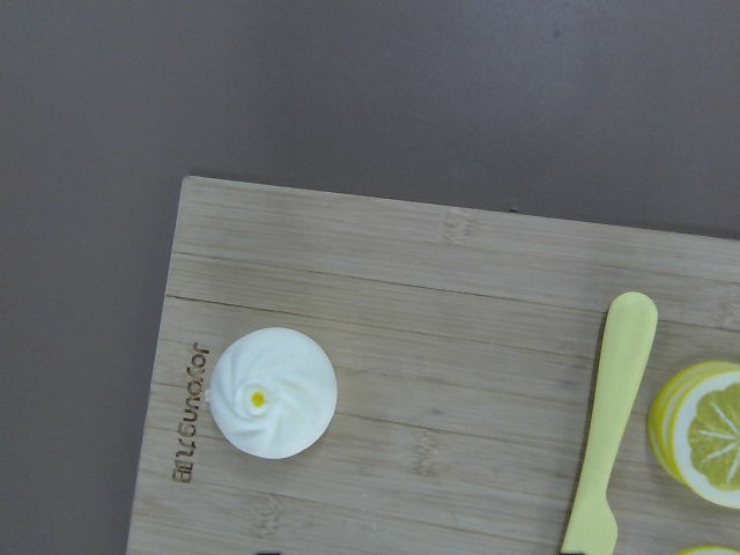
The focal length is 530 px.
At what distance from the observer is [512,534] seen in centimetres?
25.6

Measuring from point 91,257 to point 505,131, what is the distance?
0.236 m

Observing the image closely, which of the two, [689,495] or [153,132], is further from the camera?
[153,132]

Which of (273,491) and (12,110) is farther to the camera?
(12,110)

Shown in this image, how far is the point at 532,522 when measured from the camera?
10.06 inches

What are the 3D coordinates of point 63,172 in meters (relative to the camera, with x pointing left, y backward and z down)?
(0.175, -0.302, -0.058)

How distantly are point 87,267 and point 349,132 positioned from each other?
0.164 meters

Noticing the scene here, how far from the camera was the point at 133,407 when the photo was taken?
0.290 metres

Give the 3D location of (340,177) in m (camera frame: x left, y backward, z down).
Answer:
(0.017, -0.286, -0.053)

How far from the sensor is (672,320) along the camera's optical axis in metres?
0.250

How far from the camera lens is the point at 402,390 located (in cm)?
26.5

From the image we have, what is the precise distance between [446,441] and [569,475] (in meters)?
0.060

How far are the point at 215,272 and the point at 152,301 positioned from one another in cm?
4.5

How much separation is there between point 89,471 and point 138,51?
0.770 ft

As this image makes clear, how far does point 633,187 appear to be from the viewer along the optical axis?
0.266m

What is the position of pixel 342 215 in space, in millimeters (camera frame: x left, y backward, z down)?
(15, -273, -31)

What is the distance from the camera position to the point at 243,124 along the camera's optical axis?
0.963 ft

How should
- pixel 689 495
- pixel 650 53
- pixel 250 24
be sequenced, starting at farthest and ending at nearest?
pixel 250 24
pixel 650 53
pixel 689 495

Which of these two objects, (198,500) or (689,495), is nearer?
(689,495)

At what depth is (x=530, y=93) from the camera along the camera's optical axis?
10.92 inches

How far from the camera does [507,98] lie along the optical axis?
279 millimetres

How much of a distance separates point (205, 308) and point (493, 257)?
0.149 metres

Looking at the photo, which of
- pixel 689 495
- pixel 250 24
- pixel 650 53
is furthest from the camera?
pixel 250 24
